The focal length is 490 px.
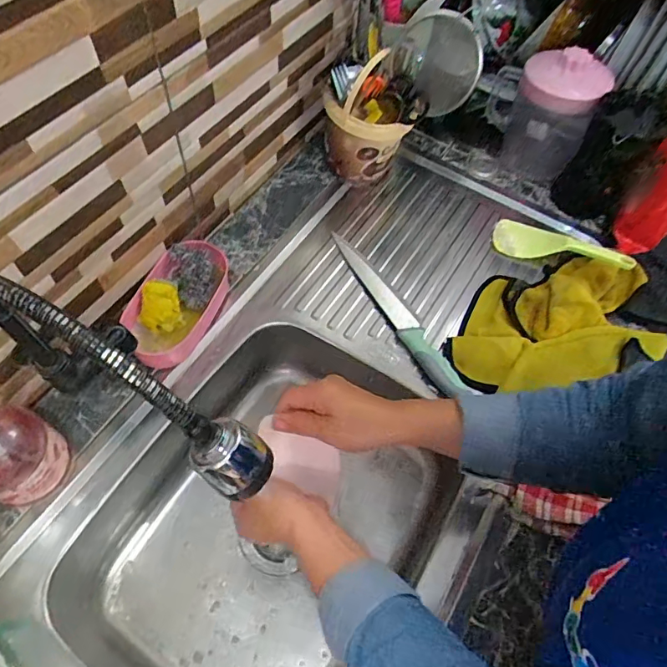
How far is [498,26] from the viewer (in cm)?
87.9

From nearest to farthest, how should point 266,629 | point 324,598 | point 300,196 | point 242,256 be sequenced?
1. point 324,598
2. point 266,629
3. point 242,256
4. point 300,196

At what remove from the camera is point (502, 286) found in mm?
687

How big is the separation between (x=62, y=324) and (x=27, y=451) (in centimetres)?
25.1

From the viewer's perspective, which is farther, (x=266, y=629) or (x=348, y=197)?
(x=348, y=197)

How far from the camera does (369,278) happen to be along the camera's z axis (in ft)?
2.254

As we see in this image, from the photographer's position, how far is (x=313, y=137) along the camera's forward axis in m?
0.764

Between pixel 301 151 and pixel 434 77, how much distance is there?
0.221 m

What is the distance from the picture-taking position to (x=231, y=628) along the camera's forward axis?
592 mm

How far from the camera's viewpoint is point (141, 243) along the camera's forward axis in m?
0.580

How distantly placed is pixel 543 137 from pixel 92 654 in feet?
2.982

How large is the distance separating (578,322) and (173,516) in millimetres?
584

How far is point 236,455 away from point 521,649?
350mm

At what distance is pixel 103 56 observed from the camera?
0.410 meters

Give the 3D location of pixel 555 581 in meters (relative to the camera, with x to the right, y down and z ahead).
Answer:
(0.222, 0.248, 0.493)

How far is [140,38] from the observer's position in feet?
1.444

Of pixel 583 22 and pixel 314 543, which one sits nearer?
pixel 314 543

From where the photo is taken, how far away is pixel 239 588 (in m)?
0.614

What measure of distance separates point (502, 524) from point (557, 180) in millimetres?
577

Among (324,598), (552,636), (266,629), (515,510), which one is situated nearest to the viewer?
(324,598)

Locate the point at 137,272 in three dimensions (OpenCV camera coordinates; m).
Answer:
(-0.236, -0.073, 0.593)

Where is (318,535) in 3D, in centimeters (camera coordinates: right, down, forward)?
(-1.3, 17.5, 42.7)

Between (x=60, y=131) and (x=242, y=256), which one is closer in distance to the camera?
(x=60, y=131)
